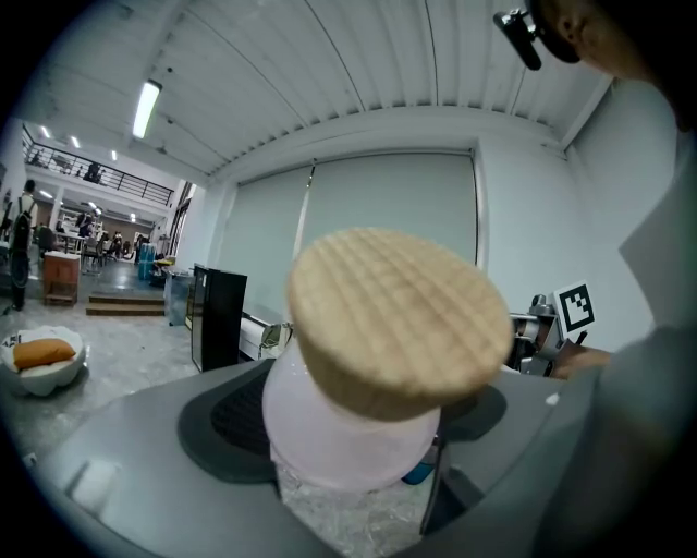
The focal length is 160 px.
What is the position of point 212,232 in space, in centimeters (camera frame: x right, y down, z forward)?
(-232.8, -77.8, 231.8)

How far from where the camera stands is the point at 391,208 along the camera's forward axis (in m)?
1.425

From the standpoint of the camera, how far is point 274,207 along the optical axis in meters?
2.034

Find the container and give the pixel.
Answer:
(349, 441)

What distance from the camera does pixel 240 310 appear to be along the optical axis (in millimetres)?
1489

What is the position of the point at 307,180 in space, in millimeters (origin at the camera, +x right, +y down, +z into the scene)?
(-503, -1222, 1854)

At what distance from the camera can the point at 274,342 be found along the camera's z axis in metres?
1.553

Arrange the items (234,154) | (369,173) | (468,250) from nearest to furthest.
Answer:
(468,250), (369,173), (234,154)

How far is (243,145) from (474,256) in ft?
10.777

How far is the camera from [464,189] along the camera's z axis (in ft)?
3.847

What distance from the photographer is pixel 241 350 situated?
1753 mm

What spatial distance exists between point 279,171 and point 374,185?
154.8 centimetres

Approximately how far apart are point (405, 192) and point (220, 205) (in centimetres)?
297.6

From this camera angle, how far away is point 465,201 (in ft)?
3.836

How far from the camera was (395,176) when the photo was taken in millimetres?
1427

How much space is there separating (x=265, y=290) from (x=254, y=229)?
3.106 ft

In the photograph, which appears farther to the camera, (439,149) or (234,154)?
(234,154)

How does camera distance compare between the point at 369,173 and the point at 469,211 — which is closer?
the point at 469,211
